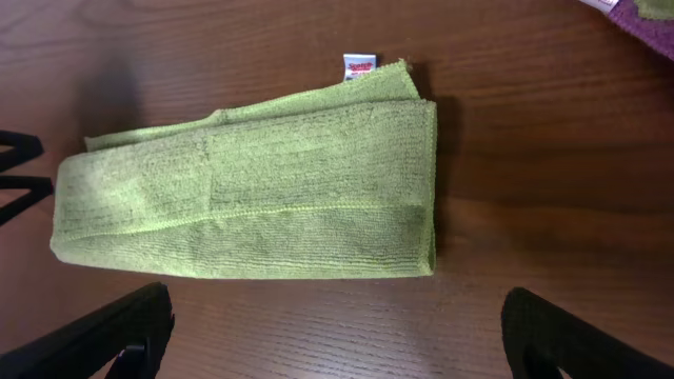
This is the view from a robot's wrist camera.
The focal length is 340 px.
Query: Along the direction of approach, how far does the cloth at pixel column 277, row 190 lie ahead of the tips in meters? Number only.
Result: 0.116
Query: Is the cloth at pixel column 277, row 190 further left than the gripper is? Reply YES or NO.
Result: YES
